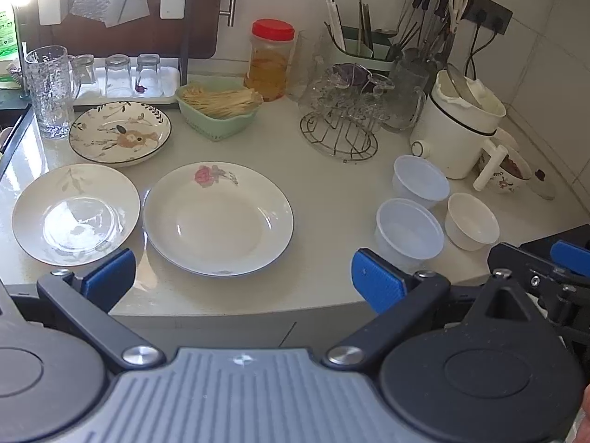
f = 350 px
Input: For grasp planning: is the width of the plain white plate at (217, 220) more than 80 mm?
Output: yes
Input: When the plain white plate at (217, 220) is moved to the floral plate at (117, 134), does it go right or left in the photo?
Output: left
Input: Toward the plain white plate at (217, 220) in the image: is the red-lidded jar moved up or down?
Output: down
